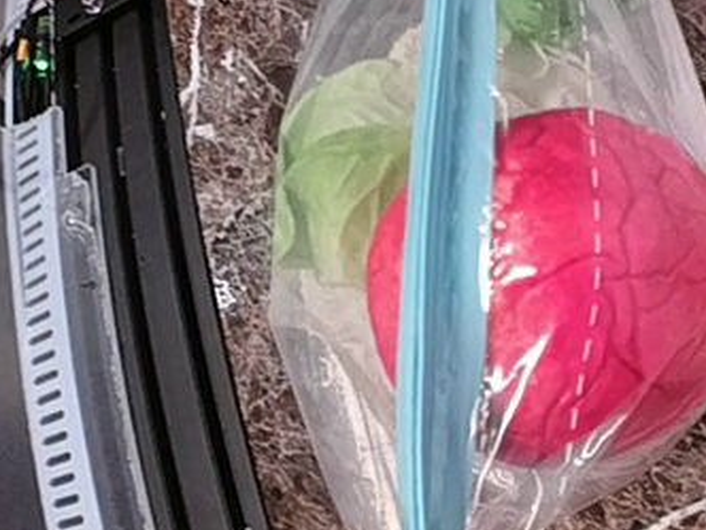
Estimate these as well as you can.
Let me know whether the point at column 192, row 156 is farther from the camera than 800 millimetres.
no
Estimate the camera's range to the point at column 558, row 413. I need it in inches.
3.9 inches
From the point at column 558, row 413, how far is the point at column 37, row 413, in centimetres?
32.7 centimetres
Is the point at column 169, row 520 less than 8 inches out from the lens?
no
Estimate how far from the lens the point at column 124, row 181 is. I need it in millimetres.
383 millimetres
